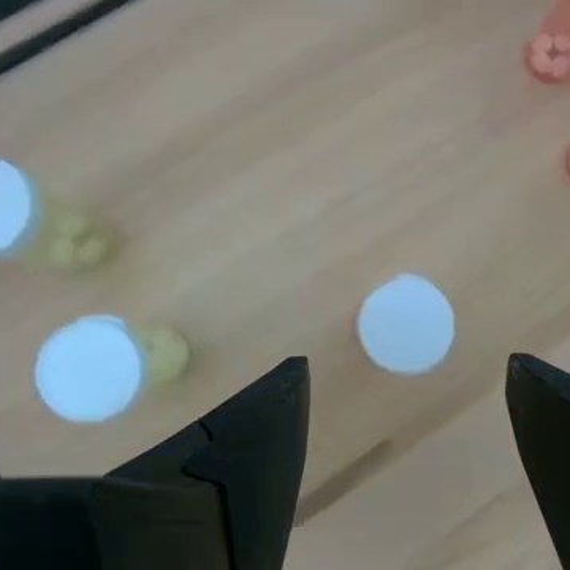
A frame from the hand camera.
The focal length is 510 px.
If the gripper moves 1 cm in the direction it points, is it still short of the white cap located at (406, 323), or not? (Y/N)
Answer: Y
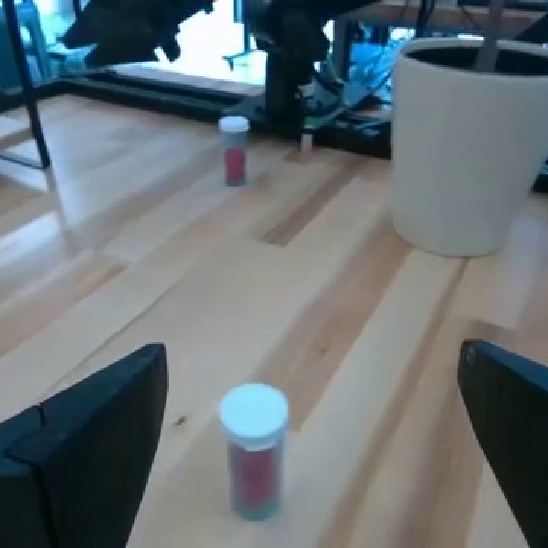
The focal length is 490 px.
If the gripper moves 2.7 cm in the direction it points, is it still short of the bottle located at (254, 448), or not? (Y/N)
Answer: Y
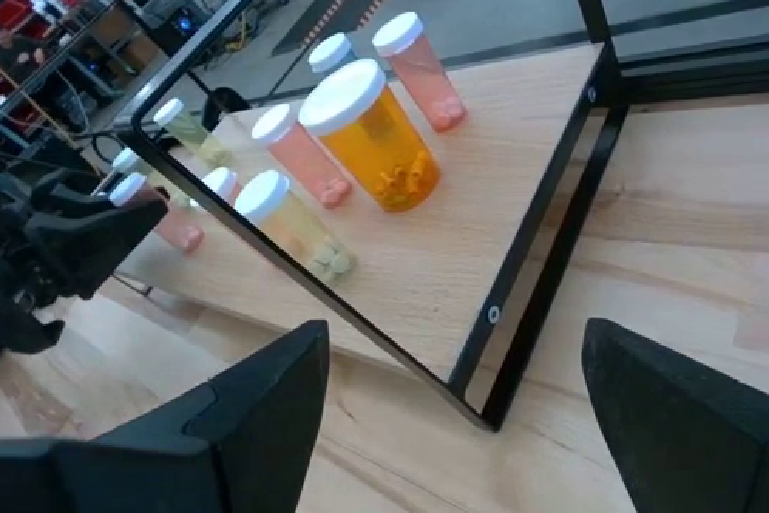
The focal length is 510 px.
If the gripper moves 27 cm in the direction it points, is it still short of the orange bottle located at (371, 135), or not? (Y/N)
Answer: N
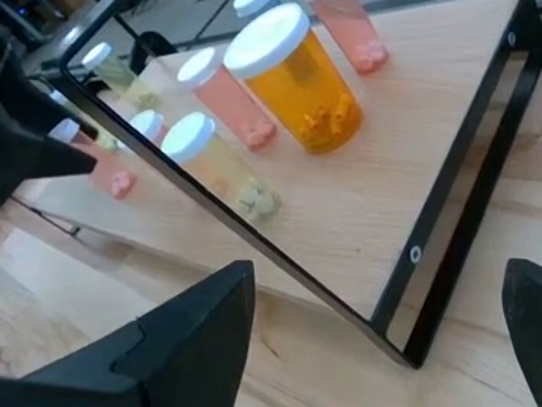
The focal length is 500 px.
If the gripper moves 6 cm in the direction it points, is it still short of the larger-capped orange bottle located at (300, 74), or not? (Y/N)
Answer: Y
